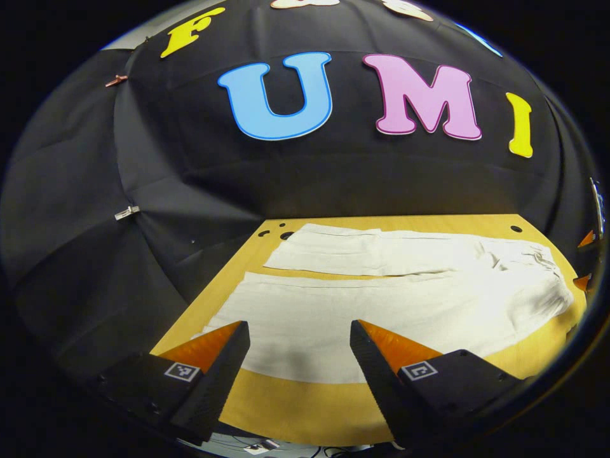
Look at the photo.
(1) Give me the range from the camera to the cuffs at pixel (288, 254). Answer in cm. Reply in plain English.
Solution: Approximately 54.8 cm.
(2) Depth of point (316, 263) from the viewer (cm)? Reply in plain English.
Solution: 50.0 cm from the camera.
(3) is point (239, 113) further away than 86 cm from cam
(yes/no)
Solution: No
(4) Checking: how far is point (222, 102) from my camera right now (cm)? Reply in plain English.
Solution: Its depth is about 43.0 cm.
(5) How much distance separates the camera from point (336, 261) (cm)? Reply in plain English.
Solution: Approximately 49.6 cm.
